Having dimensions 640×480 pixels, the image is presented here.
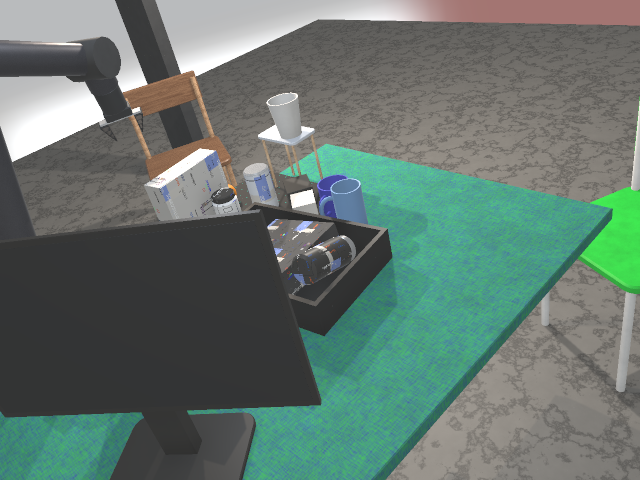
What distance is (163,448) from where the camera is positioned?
90.8 centimetres

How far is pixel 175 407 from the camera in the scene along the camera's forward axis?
2.715 ft

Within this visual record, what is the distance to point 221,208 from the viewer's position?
136.4 cm

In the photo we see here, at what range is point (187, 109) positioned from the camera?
3.764 m

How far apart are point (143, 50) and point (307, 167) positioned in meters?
2.478

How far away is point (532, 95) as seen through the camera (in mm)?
3994

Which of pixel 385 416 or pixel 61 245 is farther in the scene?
pixel 385 416

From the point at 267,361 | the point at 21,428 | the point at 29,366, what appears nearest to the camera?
the point at 267,361

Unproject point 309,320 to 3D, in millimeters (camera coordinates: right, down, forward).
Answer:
(-20, 151, 1078)

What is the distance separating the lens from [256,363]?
0.751 metres

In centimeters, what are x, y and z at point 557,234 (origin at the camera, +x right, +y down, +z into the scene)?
(48.9, -1.1, 118.3)

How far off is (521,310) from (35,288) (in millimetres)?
783

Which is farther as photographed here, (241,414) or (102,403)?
(241,414)

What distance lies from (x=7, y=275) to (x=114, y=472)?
1.258ft

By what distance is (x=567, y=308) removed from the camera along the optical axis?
7.483 ft

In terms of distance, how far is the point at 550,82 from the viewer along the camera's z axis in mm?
4111

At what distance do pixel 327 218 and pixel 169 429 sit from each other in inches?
22.83
